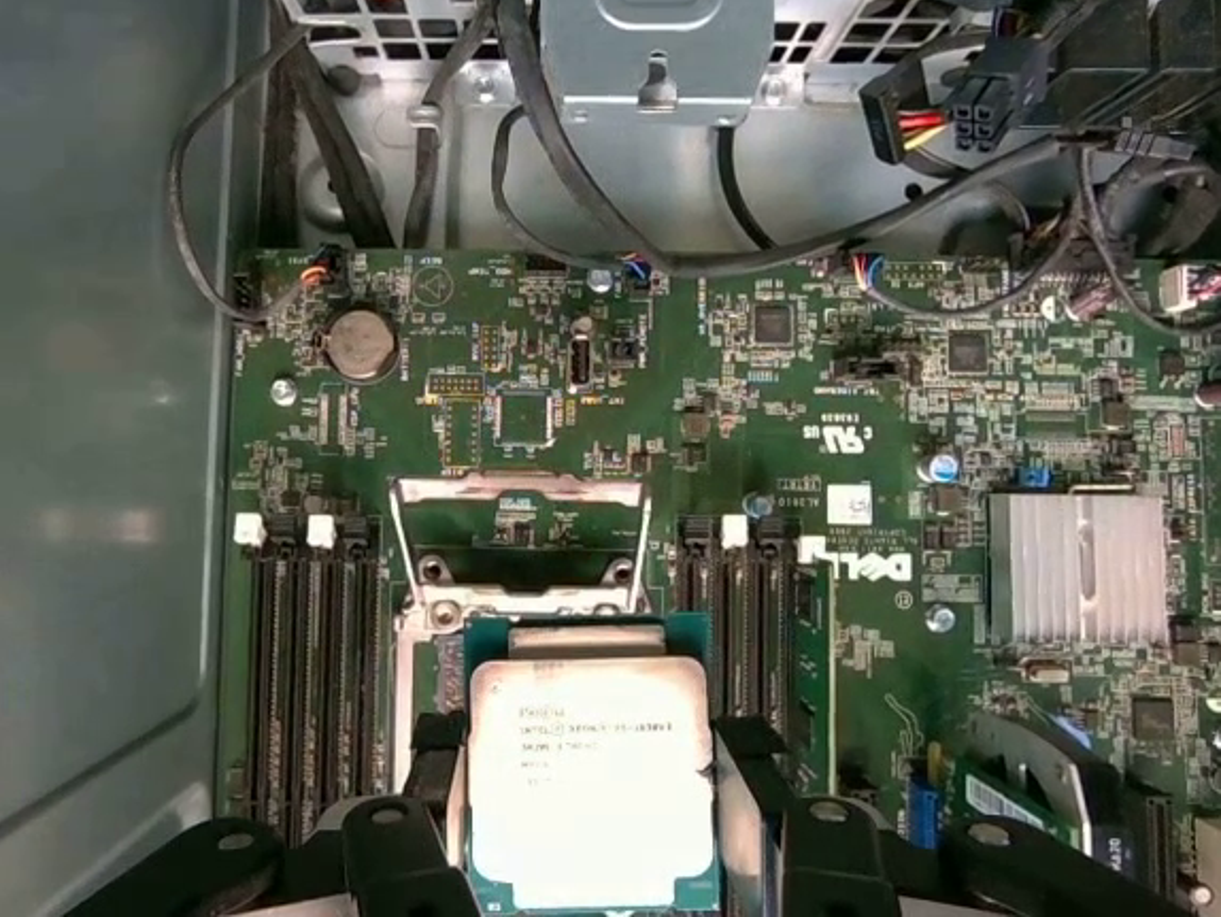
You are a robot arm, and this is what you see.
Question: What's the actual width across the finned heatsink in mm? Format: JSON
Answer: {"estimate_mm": 47}

